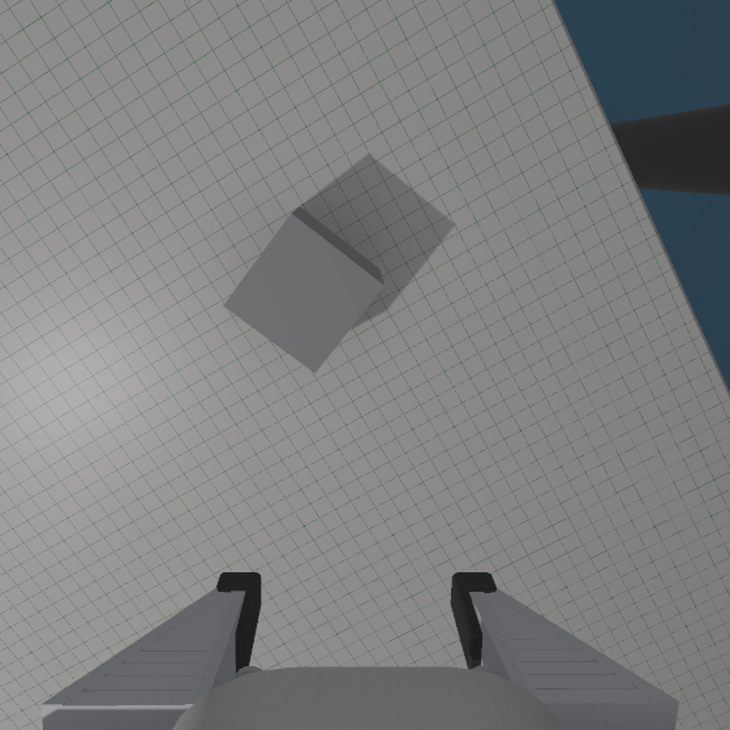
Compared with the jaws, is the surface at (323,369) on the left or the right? left
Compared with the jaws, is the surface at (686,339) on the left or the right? right
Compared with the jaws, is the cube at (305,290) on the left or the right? left
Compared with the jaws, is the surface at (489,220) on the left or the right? right
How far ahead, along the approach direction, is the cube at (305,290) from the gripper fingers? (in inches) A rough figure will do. about 6 in
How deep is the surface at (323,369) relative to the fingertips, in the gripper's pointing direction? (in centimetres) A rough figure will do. about 21 cm
